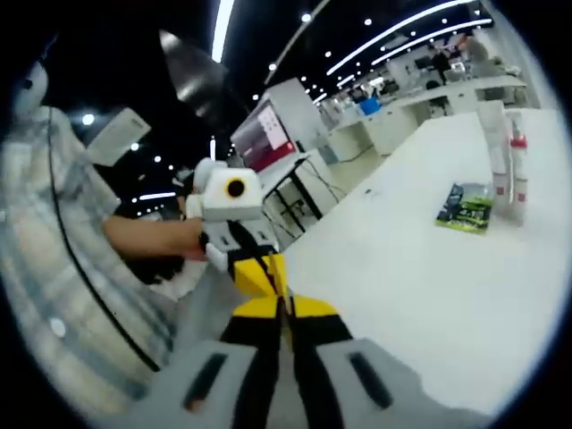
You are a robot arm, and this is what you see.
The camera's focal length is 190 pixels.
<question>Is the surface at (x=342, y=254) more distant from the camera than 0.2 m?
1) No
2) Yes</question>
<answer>2) Yes</answer>
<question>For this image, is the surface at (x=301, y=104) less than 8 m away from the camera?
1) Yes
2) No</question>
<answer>1) Yes</answer>
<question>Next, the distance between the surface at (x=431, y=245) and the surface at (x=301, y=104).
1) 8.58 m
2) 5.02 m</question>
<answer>2) 5.02 m</answer>
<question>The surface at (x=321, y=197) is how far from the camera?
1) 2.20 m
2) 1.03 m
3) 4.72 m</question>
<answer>1) 2.20 m</answer>
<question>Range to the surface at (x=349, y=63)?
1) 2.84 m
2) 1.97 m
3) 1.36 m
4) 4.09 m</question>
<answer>4) 4.09 m</answer>
